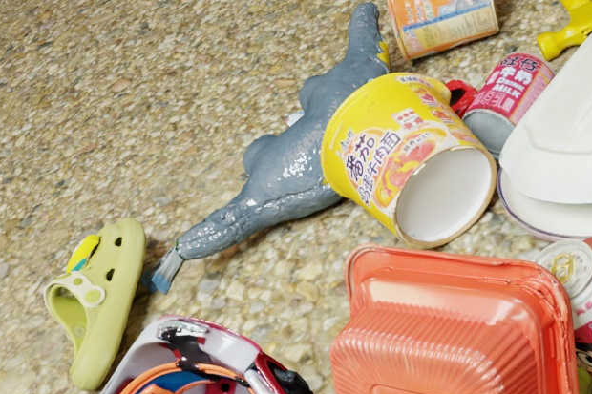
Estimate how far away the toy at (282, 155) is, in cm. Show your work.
Opposite edges: (378, 10), (182, 259)
Actual size: about 32.5 cm
Size in the image = sqrt((378 - 182)^2 + (259 - 10)^2) = 317 px
Focal length: about 880 px
Distance = focal length * actual size / size in the image = 880 * 32.5 / 317 = 90.2 cm
